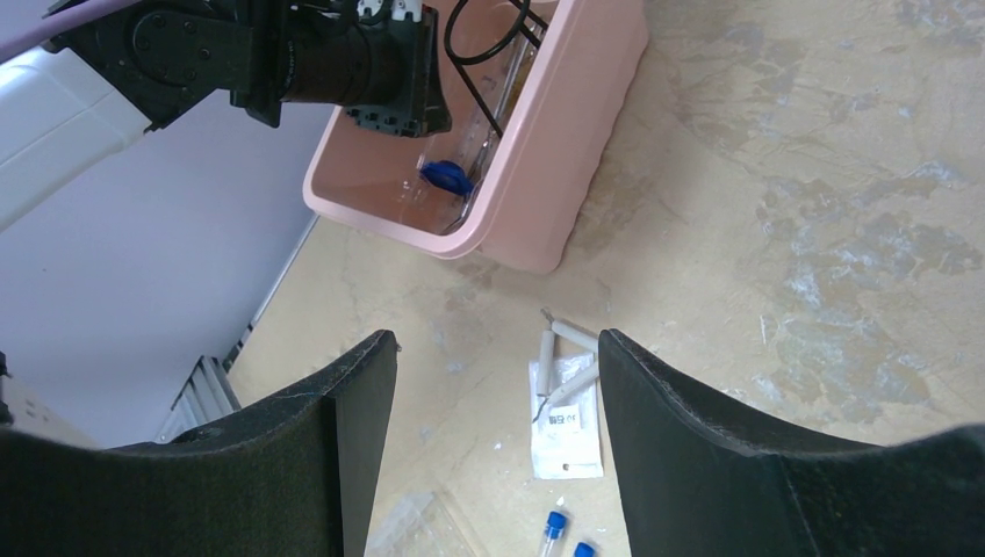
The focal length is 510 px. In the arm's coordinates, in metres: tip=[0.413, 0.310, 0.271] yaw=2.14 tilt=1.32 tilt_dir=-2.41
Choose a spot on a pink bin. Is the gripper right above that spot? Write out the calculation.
Pink bin: pixel (518, 225)
Where the gripper would land: (701, 419)
Offset right in the image ≈ -0.085 m
Offset up in the image ≈ 0.131 m
Image right, in the arm's axes = (cos(yaw), sin(yaw)) = (cos(2.14), sin(2.14)) = (-0.539, 0.842)
Image up, in the arm's axes = (-sin(yaw), cos(yaw)) = (-0.842, -0.539)
Move = offset right · image right + offset up · image up = -0.085 · (-0.539, 0.842) + 0.131 · (-0.842, -0.539) = (-0.064, -0.142) m
Target = tip + move = (0.413, 0.310) + (-0.064, -0.142) = (0.349, 0.168) m
Distance to move = √((-0.064)² + (-0.142)²) = 0.156 m
Lined up (within 0.02 m)? 0.156 ≥ 0.02, so no
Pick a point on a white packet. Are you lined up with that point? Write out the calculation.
White packet: pixel (566, 446)
Where the gripper would land: (701, 419)
Offset right in the image ≈ -0.103 m
Offset up in the image ≈ -0.013 m
Image right, in the arm's axes = (cos(yaw), sin(yaw)) = (cos(2.14), sin(2.14)) = (-0.539, 0.842)
Image up, in the arm's axes = (-sin(yaw), cos(yaw)) = (-0.842, -0.539)
Move = offset right · image right + offset up · image up = -0.103 · (-0.539, 0.842) + (-0.013) · (-0.842, -0.539) = (0.066, -0.080) m
Target = tip + move = (0.413, 0.310) + (0.066, -0.080) = (0.479, 0.230) m
Distance to move = √(0.066² + (-0.080)²) = 0.104 m
Lined up (within 0.02 m)? 0.104 ≥ 0.02, so no
